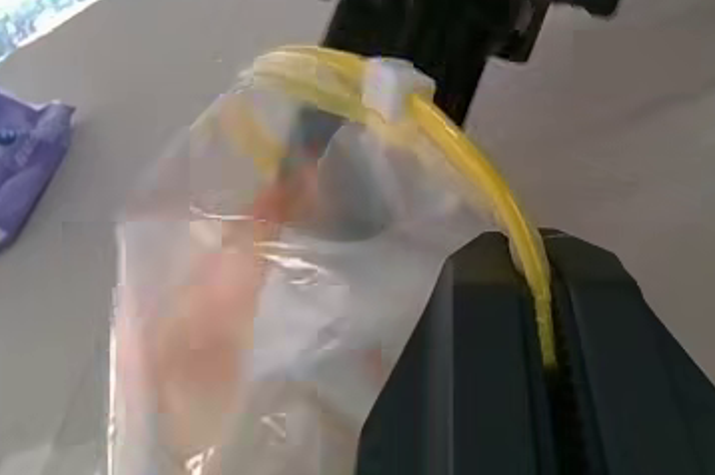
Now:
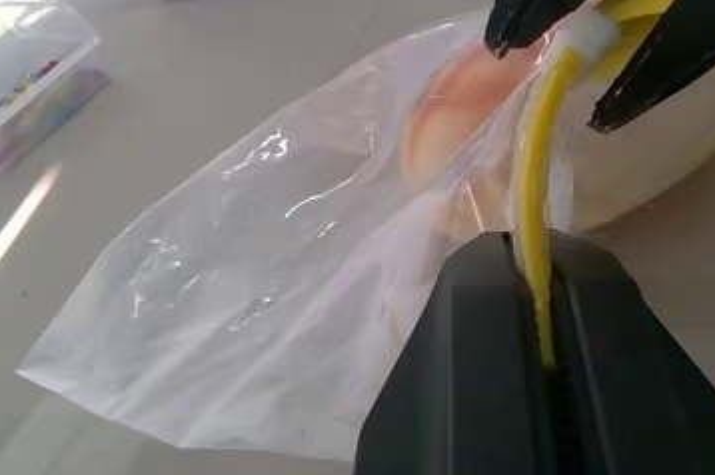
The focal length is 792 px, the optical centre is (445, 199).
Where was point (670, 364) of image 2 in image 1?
on the gripper
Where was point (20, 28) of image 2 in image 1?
out of view
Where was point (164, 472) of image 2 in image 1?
out of view
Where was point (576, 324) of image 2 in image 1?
on the gripper
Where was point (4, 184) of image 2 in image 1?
out of view
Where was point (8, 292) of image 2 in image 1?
out of view
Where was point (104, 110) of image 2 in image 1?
out of view
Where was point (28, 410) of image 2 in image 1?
out of view
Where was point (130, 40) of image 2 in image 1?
out of view
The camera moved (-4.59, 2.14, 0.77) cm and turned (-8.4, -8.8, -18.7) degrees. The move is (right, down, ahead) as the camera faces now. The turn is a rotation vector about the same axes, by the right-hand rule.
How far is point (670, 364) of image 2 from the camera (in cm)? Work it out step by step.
Same point in image 1: it moves with the camera, so can't triangulate
Depth by eye ≈ 7.0 cm
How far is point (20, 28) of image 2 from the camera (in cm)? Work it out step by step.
Same point in image 1: out of view, so can't triangulate
Depth by eye ≈ 46.0 cm
